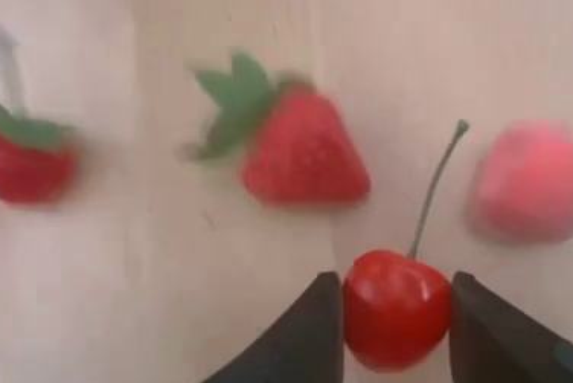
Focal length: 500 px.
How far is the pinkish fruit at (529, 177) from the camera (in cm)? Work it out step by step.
Actual span ≈ 3.1 cm
Opposite edges: (529, 122), (529, 243)
Apparent span = 243 - 122 = 121 px
Distance from the camera = focal length · actual span / apparent span = 500 · 3.1 / 121 = 12.8 cm
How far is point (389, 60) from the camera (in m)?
0.15
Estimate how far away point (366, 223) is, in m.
0.14
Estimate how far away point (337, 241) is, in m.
0.14
